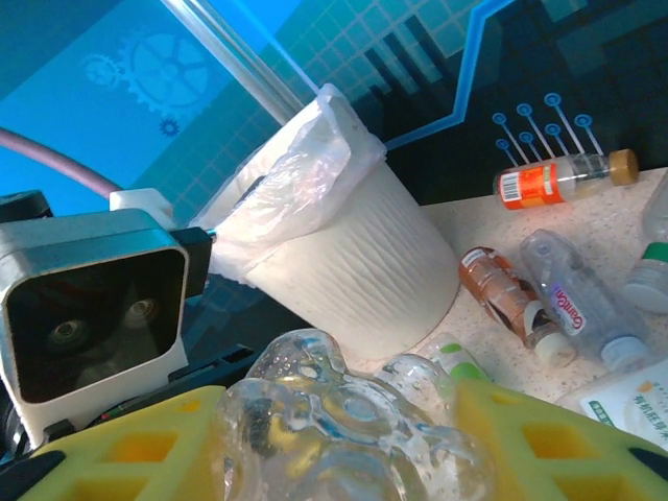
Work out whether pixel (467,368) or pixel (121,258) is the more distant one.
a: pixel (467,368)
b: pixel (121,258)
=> a
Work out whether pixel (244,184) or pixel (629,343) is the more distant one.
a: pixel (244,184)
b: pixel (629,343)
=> a
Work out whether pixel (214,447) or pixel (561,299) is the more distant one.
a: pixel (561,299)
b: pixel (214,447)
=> a
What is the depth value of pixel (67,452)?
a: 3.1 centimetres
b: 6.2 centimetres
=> b
